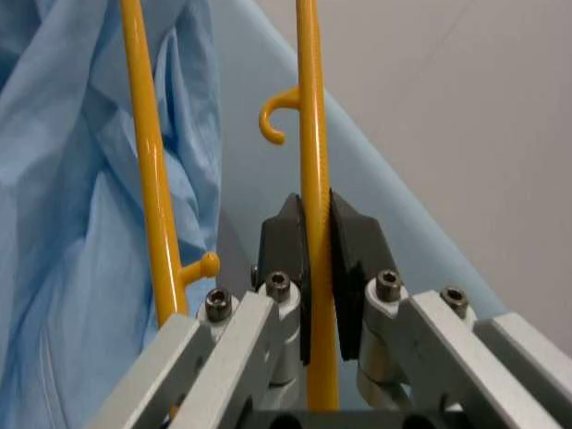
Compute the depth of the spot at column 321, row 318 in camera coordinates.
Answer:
11.3cm
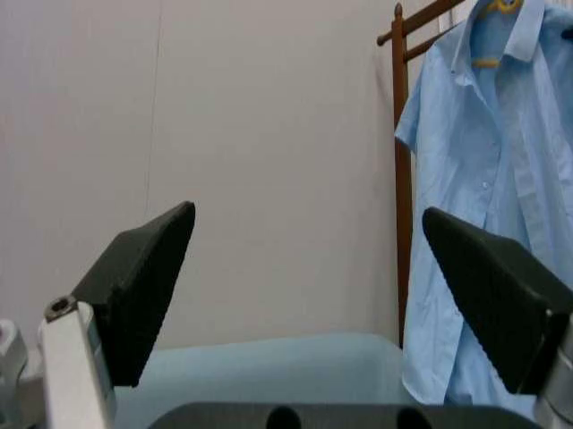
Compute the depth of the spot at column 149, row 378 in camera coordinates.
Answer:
52.3cm
